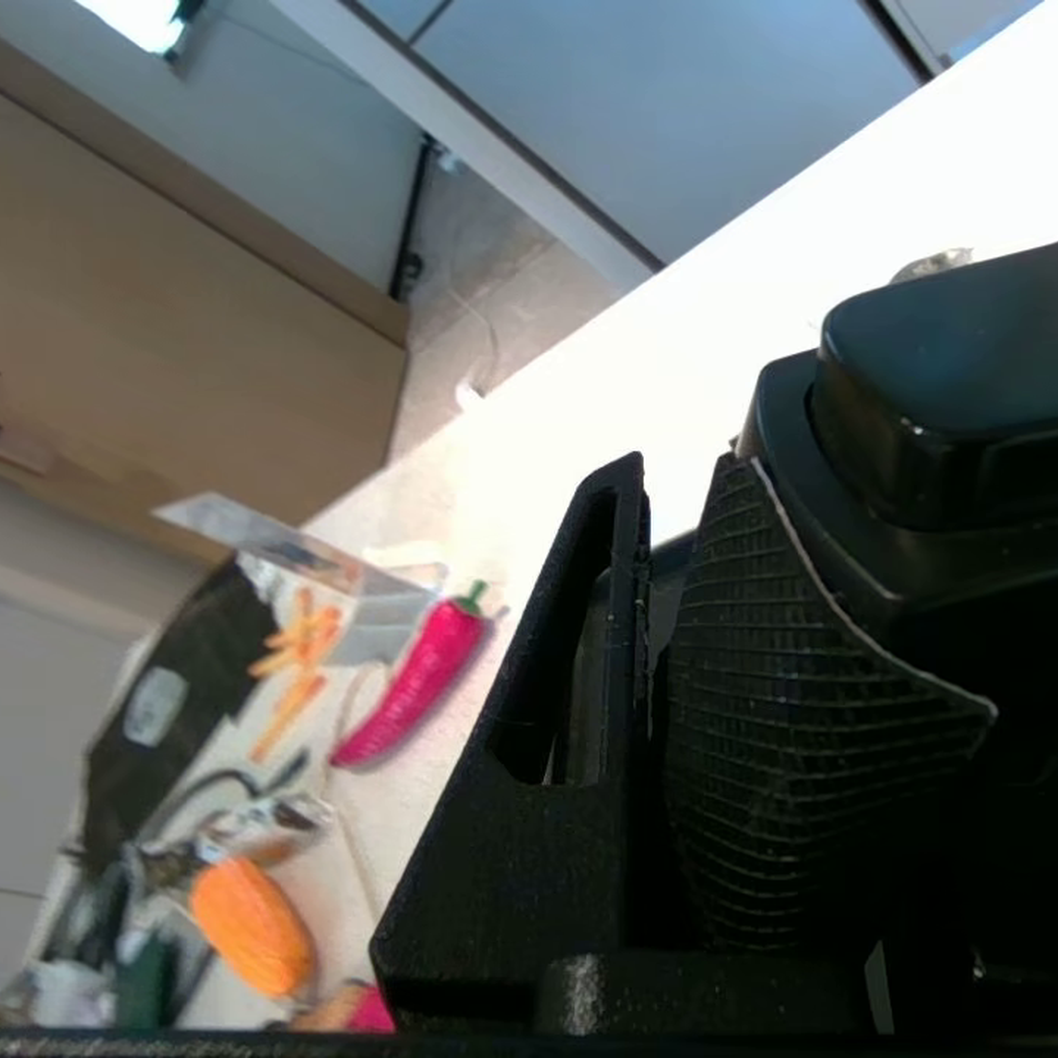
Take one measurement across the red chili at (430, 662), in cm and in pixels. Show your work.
Actual size ≈ 14.3 cm
Edges: (359, 764), (485, 584)
Apparent size = √((485 - 359)² + (764 - 584)²) = 220 px
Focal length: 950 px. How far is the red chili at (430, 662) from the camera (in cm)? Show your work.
Distance from the camera = focal length · actual size / apparent size = 950 · 14.3 / 220 = 61.8 cm
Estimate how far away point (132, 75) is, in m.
2.948
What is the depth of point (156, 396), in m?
2.473
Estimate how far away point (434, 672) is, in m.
0.575
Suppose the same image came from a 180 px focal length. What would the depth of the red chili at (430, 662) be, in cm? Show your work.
Distance from the camera = focal length · actual size / apparent size = 180 · 14.3 / 220 = 11.7 cm
